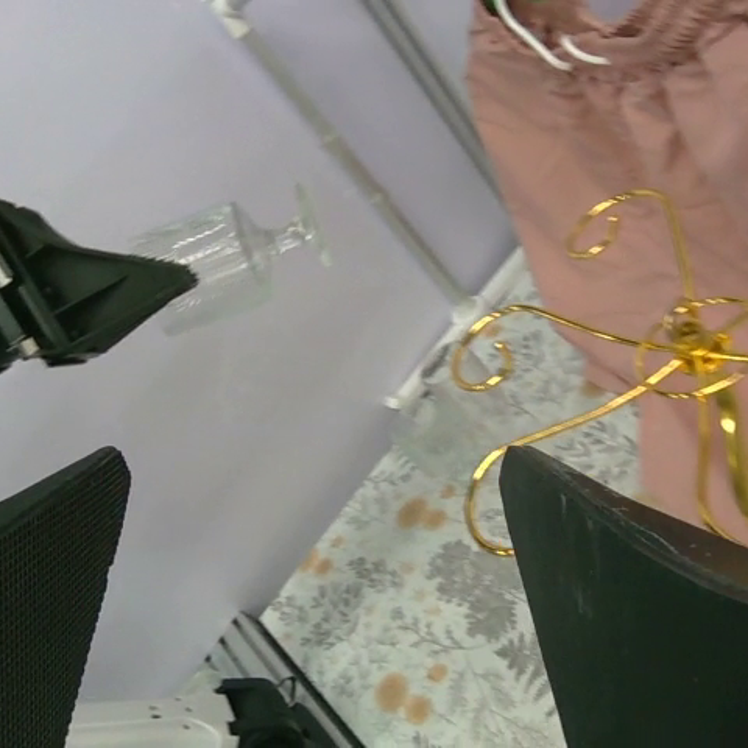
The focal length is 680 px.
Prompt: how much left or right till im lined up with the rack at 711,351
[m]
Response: 0.171 to the right

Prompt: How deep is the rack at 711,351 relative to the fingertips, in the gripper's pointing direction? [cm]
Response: 11.4

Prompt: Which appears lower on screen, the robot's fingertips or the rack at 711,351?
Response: the robot's fingertips

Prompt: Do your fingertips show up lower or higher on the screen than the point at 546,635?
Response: higher

